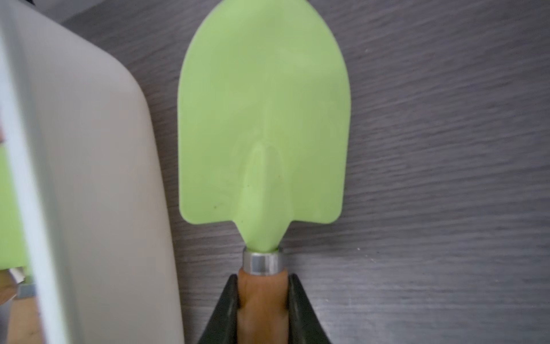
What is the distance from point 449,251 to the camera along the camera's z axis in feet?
0.306

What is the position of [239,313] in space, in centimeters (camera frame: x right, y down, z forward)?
(-1.0, 4.9, 7.3)

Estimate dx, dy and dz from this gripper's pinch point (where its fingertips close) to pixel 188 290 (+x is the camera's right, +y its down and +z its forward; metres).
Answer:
(-0.052, 0.023, 0.035)

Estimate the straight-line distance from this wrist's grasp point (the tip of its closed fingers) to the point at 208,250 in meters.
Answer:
0.047

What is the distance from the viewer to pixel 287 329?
0.076 m

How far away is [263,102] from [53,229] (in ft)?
0.267

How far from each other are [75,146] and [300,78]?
9.0 cm

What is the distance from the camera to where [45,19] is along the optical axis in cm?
7.6

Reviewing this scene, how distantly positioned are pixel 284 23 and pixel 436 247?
4.68 inches

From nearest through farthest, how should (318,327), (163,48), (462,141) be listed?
(318,327) → (462,141) → (163,48)

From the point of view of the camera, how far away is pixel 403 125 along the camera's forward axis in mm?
94

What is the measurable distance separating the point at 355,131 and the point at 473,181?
0.056m

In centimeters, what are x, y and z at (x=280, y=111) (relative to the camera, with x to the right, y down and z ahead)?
(0.6, -2.4, 7.8)

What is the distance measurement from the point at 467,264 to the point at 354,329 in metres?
0.064

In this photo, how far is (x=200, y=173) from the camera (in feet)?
0.268

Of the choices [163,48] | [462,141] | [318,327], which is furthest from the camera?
[163,48]

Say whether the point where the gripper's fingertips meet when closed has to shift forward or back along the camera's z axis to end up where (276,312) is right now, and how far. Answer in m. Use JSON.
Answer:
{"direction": "back", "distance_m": 0.024}

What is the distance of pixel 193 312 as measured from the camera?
13.0 centimetres

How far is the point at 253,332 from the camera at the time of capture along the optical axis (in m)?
0.065

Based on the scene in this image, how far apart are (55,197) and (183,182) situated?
0.039m

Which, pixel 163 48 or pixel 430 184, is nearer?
pixel 430 184

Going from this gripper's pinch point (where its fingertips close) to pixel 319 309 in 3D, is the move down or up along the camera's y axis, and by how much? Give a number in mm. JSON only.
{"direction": "down", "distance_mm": 23}

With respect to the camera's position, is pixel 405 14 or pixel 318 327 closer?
pixel 318 327

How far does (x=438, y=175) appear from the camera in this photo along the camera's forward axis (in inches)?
3.63

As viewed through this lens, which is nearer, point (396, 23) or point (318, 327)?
point (318, 327)

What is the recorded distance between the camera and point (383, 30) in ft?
0.306

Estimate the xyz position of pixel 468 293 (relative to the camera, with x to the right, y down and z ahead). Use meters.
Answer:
(0.098, 0.054, 0.092)
